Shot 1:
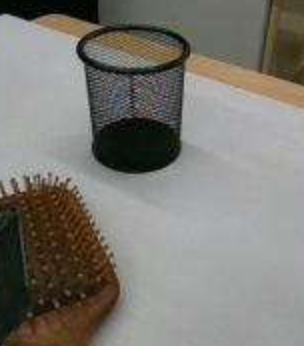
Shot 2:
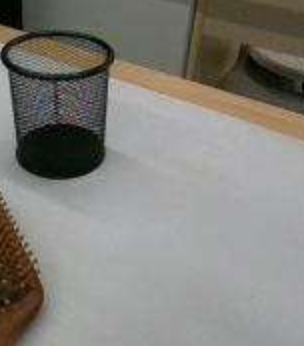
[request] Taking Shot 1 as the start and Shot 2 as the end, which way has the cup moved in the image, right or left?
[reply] left
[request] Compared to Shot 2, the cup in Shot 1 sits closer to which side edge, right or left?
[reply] right
